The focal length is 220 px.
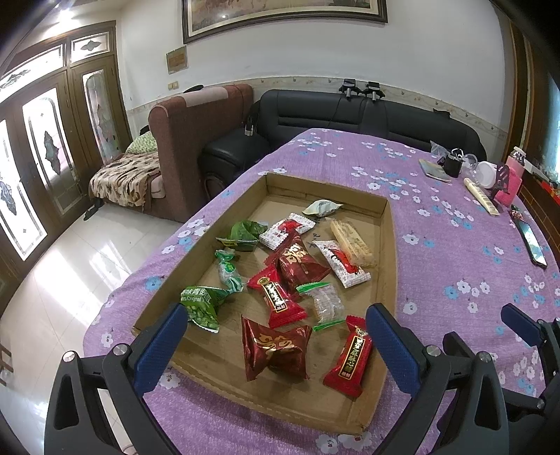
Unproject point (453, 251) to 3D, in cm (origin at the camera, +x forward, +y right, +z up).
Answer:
(24.7, 26.9, -1.5)

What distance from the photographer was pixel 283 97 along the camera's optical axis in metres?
1.350

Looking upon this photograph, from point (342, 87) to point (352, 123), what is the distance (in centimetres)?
31.3

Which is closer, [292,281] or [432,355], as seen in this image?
[432,355]

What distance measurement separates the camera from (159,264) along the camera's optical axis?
0.783 feet

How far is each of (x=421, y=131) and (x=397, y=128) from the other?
0.608 feet

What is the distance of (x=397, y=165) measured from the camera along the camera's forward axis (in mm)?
471

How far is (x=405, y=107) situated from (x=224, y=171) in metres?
1.350

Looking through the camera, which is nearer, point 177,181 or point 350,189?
point 350,189

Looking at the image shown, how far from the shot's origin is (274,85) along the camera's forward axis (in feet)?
4.822

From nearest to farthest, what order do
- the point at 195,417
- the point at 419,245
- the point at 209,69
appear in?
the point at 195,417 < the point at 419,245 < the point at 209,69

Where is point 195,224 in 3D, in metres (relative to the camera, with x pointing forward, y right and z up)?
(0.296, -0.118, 0.025)

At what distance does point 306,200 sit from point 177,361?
28.3cm

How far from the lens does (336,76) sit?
1253 millimetres

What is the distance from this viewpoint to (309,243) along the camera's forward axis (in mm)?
265

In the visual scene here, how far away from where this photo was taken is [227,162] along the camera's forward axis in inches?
48.08

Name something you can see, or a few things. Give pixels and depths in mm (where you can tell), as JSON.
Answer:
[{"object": "purple flowered desk", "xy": [454, 245], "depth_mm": 256}, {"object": "white-and-red pack", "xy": [341, 263], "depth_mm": 220}, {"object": "clear candy", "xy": [323, 303]}, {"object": "grey-green sweet", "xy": [321, 208], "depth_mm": 297}, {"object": "phone", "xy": [531, 242]}, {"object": "bright red bar", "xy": [348, 357], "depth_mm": 146}]

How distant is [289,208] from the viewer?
0.322 m
